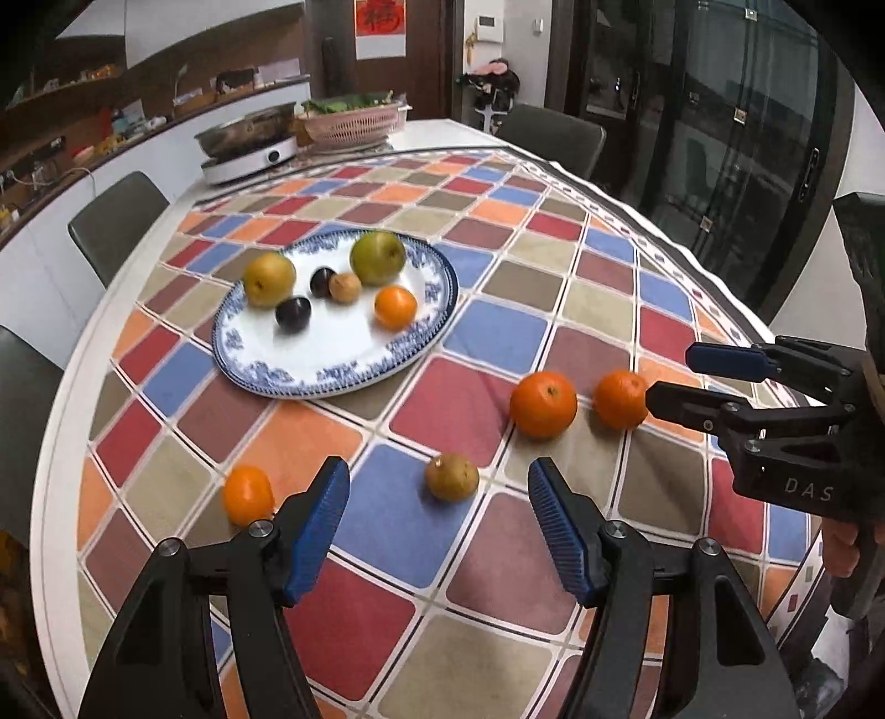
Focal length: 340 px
[request] In actual dimensions, is the small brown fruit located at 449,475 or the orange located at 545,397 shorter in length? Return JSON.
[reply] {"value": "small brown fruit"}
[request] Versus the blue-and-white plate located at 342,353, is the small brown fruit located at 449,475 closer or farther in camera depth? Return JSON.
[reply] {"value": "closer"}
[request] To reach the blue-and-white plate located at 342,353, which way would the orange located at 545,397 need to slide across the image, right or left? Return JSON.
[reply] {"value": "left"}
[request] Down or up in the picture: which way must the small brown fruit located at 449,475 go to end up at the blue-and-white plate located at 342,353? Return JSON.
[reply] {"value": "up"}
[request] What displacement of the orange located at 545,397, in camera-frame left/right, up/down and forward/back, would make it coincide with the small brown fruit located at 449,475? I need it in inches. Positive means right and down and forward. Return JSON.
[reply] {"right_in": -2.1, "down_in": 1.5, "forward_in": -0.8}
